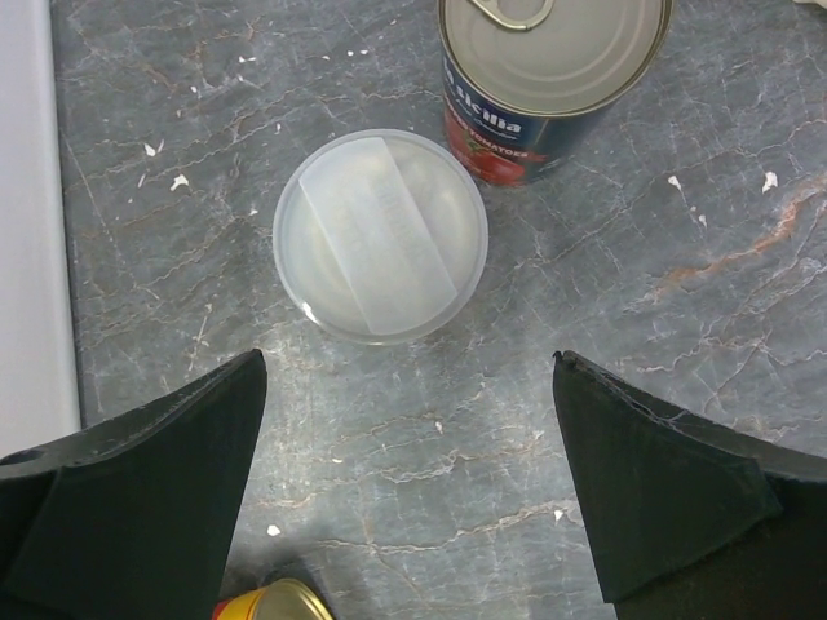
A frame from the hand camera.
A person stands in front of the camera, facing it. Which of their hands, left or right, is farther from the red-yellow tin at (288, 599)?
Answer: left
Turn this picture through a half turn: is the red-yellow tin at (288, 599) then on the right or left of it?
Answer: right
